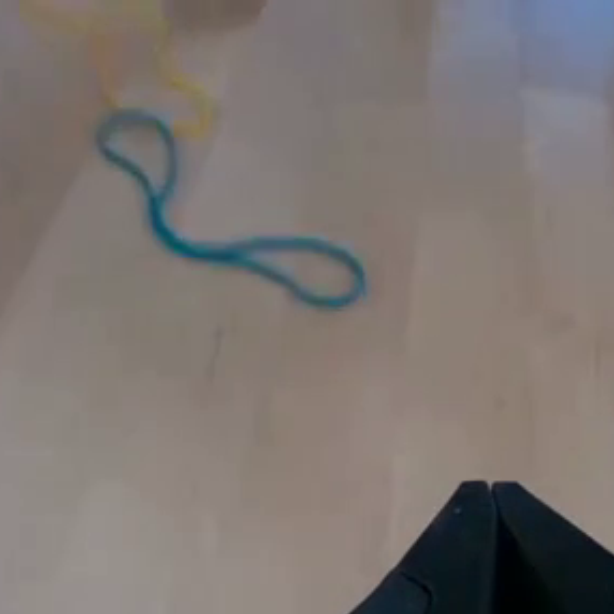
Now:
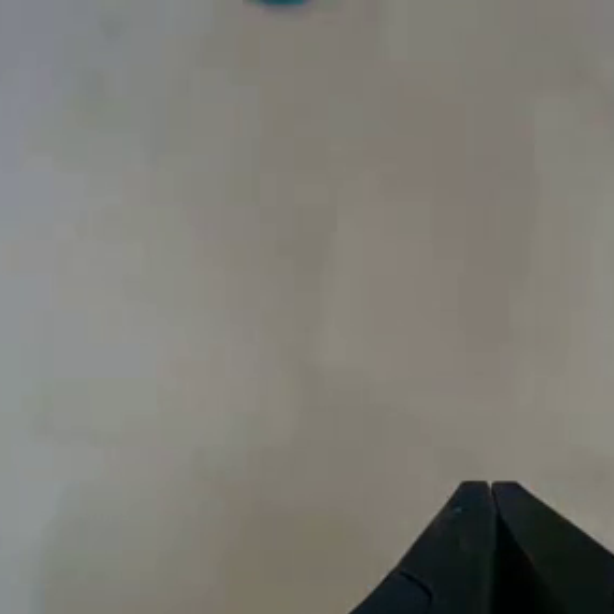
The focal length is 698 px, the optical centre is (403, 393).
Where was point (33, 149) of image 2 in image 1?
[171, 414]
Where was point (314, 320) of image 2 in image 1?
[382, 517]
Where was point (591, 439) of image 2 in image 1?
out of view
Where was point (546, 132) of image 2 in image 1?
[540, 363]
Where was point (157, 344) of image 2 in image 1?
[264, 545]
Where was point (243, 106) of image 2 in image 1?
[316, 370]
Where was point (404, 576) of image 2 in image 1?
on the gripper
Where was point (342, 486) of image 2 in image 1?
out of view
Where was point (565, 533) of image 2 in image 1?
on the gripper
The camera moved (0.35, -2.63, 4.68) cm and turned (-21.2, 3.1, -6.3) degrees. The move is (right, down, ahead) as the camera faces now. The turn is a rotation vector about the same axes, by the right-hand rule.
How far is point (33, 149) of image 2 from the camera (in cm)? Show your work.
Same point in image 1: (171, 414)
Lens distortion: small
Corrected for the turn = (171, 414) rotated by (21.2, -3.1, 6.3) degrees = (124, 113)
Shift in x = 124 - 33 = 91 px
Pixels from centre = 124 - 403 = -279 px
Depth = (focal length * move right - pixels from centre * move ahead) / shift = (698 * 0.35 - (-279) * 4.68) / 91 = (244.3 - (-1305.72)) / 91 = 1550.02 / 91 = 17.0 cm
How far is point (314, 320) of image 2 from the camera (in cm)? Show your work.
Same point in image 1: (382, 517)
Lens distortion: small
Corrected for the turn = (382, 517) rotated by (21.2, -3.1, 6.3) degrees = (344, 251)
Shift in y = 251 - 320 = -69 px
Pixels from centre = 251 - 393 = -142 px
Depth = (focal length * move down - pixels from centre * move ahead) / shift = (698 * (-2.63) - (-142) * 4.68) / (-69) = (-1835.74 - (-664.56)) / (-69) = -1171.18 / (-69) = 17.0 cm
